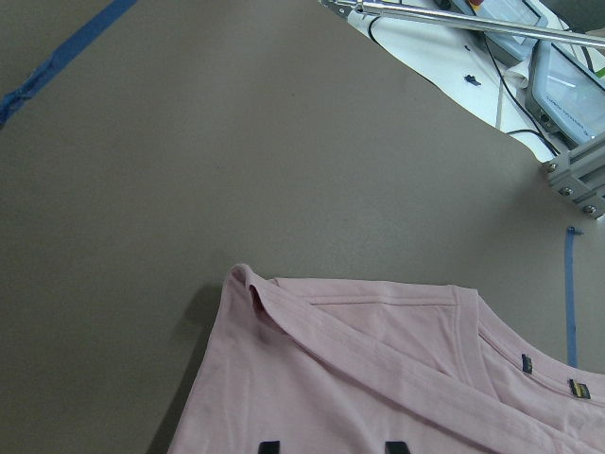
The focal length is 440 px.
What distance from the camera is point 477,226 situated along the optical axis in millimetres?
348

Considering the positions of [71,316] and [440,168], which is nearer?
[71,316]

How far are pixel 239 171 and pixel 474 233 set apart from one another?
0.192 metres

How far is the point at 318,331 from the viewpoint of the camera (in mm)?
242

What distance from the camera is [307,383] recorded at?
0.752ft

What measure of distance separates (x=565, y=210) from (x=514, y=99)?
1.098 ft

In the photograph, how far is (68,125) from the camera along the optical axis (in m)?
0.228

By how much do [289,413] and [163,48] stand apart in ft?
0.750

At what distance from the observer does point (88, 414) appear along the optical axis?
18.0cm

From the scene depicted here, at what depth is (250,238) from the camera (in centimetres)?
25.0

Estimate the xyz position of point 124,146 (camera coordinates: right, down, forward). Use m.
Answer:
(-0.096, -0.045, 0.237)

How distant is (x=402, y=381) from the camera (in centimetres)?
25.5

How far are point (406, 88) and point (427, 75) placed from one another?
0.258m

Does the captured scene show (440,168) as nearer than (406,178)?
No

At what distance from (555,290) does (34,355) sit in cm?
36.5

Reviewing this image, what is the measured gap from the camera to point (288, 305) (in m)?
0.240

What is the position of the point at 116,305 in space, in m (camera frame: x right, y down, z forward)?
(-0.086, 0.035, 0.203)

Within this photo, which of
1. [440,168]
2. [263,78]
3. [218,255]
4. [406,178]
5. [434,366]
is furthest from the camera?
[440,168]

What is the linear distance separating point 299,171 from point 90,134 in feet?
0.405

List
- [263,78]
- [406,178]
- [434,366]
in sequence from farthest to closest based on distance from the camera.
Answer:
[406,178], [263,78], [434,366]

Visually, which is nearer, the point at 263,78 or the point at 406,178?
the point at 263,78

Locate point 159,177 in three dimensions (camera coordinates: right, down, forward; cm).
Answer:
(-7.8, -2.8, 23.9)

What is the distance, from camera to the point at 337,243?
27.7 cm
